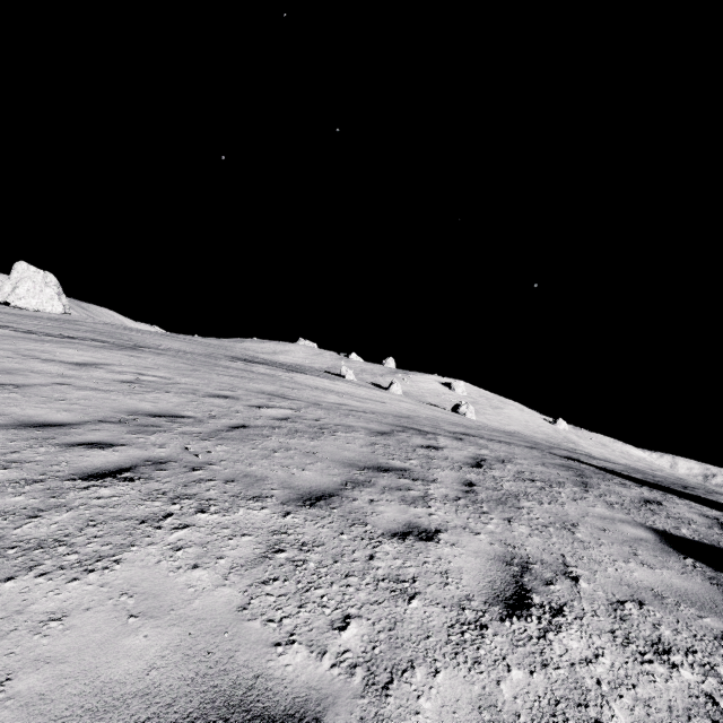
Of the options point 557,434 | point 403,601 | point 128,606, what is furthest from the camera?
point 557,434

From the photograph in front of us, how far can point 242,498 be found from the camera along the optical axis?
372cm

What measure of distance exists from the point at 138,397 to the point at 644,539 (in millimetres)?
8944

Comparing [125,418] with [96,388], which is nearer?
[125,418]

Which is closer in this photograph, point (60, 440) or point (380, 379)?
point (60, 440)

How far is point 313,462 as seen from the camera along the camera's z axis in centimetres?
525

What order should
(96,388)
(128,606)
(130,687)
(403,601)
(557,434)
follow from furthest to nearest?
(557,434), (96,388), (403,601), (128,606), (130,687)

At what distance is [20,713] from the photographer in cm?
160

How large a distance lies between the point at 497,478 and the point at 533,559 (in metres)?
2.81

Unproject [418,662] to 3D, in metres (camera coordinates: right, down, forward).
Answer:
(0.35, 1.82, 2.19)

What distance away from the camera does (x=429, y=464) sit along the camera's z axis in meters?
6.35

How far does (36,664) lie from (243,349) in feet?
251

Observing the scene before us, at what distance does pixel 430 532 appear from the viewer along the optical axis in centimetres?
377

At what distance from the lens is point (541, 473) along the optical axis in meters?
7.30

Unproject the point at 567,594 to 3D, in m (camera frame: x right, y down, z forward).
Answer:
(1.76, 2.00, 3.09)

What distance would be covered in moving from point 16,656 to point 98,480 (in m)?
2.08

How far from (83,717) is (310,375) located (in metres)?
19.8

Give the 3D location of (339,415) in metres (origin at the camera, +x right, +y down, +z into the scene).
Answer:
(-0.57, 1.39, 9.36)

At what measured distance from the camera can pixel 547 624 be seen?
2.70m

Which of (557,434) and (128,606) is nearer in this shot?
(128,606)

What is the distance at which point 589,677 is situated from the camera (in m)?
2.30

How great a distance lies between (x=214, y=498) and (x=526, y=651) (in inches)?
115

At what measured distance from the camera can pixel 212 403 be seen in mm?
8086
